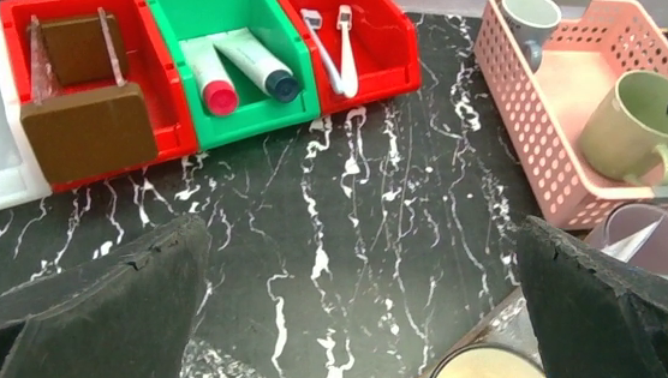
Which is farther away in this picture, the point at [72, 309] or the point at [654, 151]?
the point at [654, 151]
At what distance from the camera does the point at [598, 367] appear (m)?
0.095 m
What distance separates the point at [246, 319] from the camera (m)?
0.421 m
